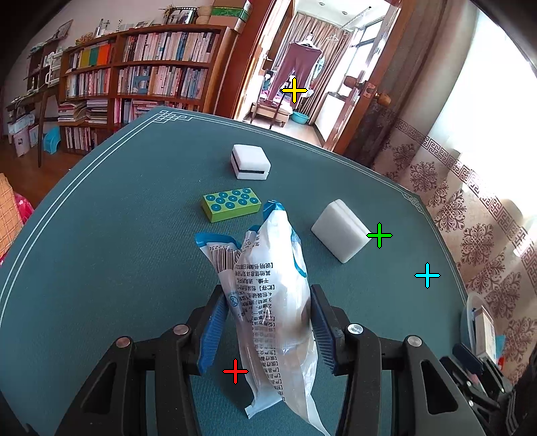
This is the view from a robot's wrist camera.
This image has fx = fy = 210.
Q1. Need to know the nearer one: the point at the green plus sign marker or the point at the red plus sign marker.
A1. point at the red plus sign marker

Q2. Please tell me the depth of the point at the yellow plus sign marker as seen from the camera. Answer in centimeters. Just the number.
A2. 213.4

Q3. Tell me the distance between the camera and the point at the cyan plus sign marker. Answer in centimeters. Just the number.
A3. 28.3

